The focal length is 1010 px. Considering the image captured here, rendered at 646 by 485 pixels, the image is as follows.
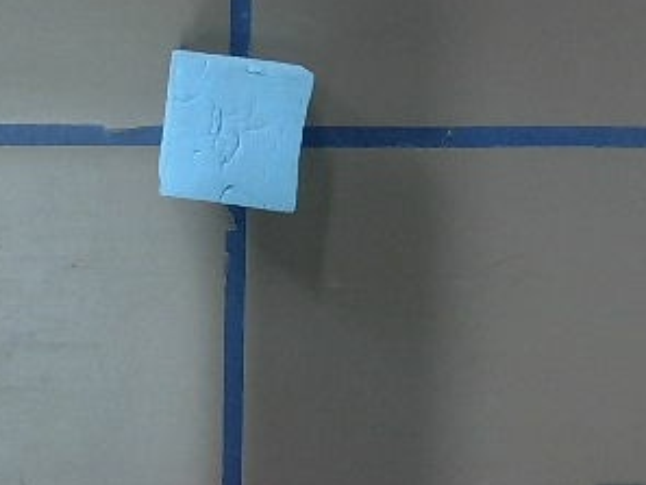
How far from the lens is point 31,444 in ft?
1.640

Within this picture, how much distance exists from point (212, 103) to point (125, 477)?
0.208m

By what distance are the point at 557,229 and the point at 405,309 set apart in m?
0.083

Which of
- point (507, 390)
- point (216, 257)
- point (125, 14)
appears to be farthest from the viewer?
point (507, 390)

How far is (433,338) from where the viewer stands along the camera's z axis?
0.514 metres

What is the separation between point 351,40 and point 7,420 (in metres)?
0.251

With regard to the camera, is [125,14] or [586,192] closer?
[125,14]

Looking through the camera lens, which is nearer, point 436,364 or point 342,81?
point 342,81

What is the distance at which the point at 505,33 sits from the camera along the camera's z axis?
478 millimetres

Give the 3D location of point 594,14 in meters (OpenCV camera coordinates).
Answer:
(0.127, -0.107, 0.482)

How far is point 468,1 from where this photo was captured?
472 mm

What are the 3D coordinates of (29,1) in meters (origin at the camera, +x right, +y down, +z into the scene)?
(-0.135, -0.111, 0.444)

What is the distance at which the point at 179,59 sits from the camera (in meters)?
0.409

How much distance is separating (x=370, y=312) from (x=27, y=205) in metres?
0.175

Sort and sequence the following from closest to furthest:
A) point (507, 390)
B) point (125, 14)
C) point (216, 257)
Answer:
point (125, 14) < point (216, 257) < point (507, 390)

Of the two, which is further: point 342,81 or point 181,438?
point 181,438

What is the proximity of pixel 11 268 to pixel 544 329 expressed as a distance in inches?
10.37

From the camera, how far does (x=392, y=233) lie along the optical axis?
49.7 centimetres

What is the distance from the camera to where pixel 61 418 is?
0.498 m

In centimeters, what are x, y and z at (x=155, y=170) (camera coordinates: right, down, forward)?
(-7.9, -3.4, 47.3)

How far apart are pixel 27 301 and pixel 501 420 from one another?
244 millimetres

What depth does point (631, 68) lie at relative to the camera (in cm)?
49.1

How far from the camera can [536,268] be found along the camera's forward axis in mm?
512
